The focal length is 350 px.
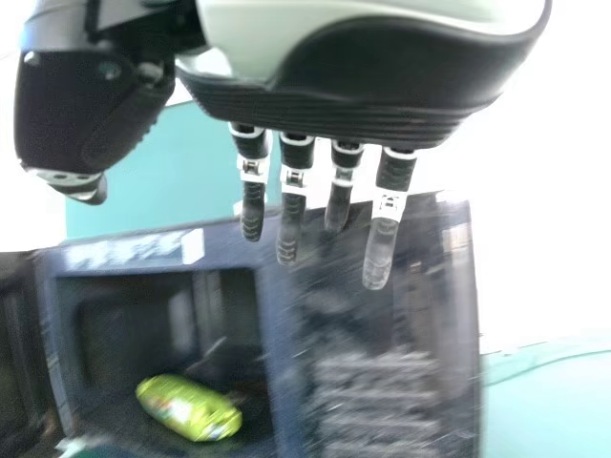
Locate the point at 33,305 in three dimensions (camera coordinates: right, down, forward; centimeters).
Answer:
(-36.4, 12.7, 33.9)

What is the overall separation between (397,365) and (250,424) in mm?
284

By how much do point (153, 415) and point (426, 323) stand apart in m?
0.382

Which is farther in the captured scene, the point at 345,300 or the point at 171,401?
the point at 171,401

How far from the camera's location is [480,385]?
0.156 m

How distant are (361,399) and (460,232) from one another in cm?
10.7

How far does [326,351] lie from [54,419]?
15.74 inches

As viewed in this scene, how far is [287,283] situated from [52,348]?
1.221 ft

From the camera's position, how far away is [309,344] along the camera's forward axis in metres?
0.193

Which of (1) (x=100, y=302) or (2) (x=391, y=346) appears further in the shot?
(1) (x=100, y=302)

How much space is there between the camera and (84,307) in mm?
396

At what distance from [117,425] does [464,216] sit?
438mm

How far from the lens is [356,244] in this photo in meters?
0.185

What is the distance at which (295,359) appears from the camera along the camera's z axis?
19.7cm

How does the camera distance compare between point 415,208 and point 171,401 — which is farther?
point 171,401

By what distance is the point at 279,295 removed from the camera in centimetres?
20.4

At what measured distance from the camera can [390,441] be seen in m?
0.168

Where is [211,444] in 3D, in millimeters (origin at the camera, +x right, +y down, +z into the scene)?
(-115, 255, 309)

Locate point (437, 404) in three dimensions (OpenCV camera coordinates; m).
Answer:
(0.063, 0.105, 0.161)

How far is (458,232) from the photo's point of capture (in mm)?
168

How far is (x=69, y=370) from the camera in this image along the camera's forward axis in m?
0.341
